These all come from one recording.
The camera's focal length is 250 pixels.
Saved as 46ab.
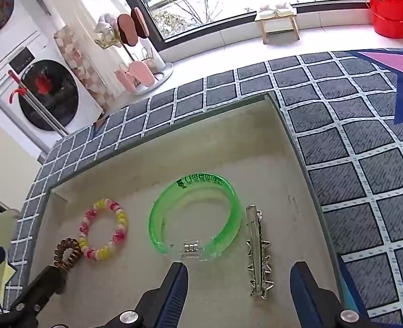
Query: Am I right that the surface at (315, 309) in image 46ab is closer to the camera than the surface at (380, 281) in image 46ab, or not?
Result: yes
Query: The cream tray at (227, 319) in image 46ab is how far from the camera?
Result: 13.9 cm
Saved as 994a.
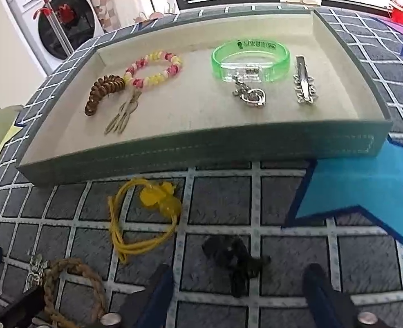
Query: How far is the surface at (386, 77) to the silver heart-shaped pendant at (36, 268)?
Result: 36.1 cm
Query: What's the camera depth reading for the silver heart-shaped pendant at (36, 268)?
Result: 15.3 cm
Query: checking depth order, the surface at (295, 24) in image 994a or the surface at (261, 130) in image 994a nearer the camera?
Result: the surface at (261, 130) in image 994a
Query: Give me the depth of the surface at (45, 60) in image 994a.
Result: 119.8 cm
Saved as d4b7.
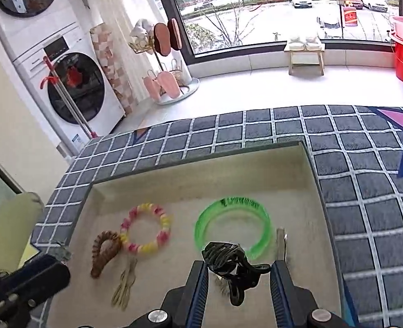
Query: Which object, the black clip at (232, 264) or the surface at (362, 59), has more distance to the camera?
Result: the surface at (362, 59)
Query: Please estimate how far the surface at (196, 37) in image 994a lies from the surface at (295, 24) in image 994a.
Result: 12.1 cm
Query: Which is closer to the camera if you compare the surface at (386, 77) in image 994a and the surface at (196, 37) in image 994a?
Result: the surface at (386, 77) in image 994a
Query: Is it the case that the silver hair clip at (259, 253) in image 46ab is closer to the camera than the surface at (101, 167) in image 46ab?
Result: yes
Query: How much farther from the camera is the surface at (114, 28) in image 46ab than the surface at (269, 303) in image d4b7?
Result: 127.9 cm
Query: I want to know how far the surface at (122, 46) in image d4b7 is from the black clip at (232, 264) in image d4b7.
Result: 196.4 cm
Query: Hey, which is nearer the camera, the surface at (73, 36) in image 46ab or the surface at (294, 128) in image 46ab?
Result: the surface at (294, 128) in image 46ab
